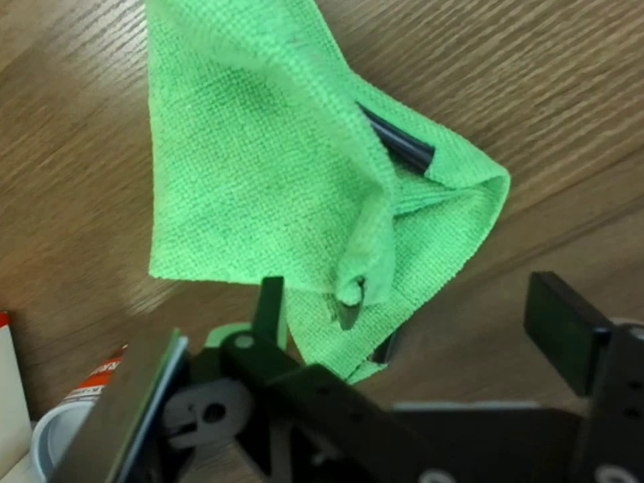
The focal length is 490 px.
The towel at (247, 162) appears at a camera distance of 0.214 m.
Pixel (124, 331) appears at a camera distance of 0.267 m.
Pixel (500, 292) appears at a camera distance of 0.230 m.
